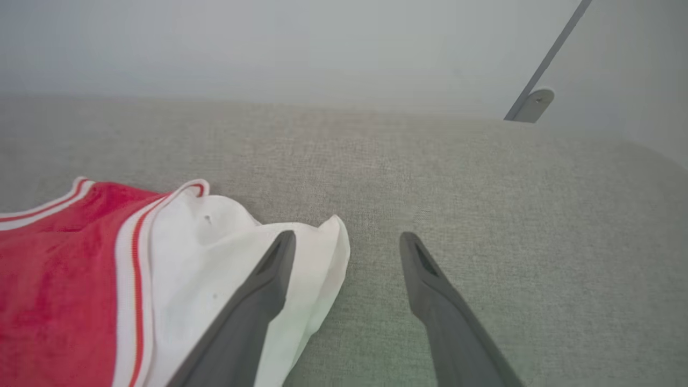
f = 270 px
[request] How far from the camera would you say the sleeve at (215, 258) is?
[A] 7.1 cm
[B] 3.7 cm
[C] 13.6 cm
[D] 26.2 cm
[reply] C
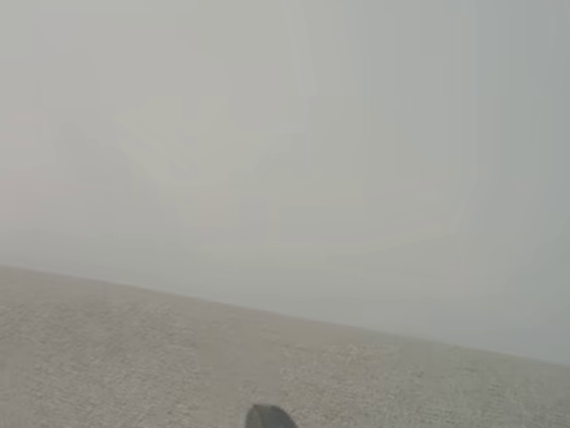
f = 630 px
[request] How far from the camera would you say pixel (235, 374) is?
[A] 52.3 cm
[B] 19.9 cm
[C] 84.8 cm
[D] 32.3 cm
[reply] D
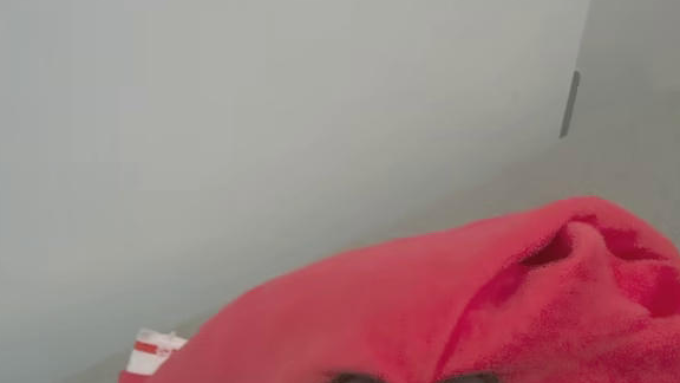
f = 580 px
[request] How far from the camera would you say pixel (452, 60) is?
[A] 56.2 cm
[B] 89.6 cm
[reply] A
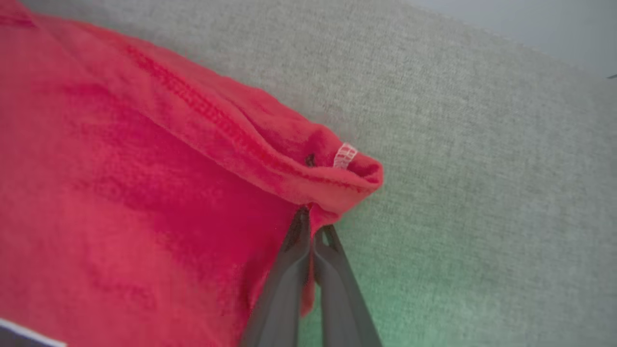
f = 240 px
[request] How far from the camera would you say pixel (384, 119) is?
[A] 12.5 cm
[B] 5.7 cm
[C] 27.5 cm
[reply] A
